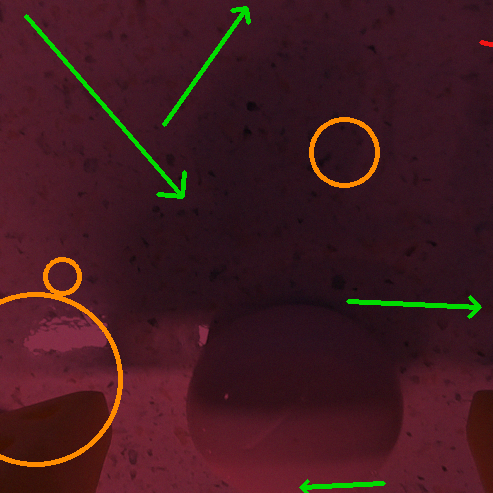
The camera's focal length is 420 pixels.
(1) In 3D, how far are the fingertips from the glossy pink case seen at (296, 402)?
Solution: about 0.4 centimetres
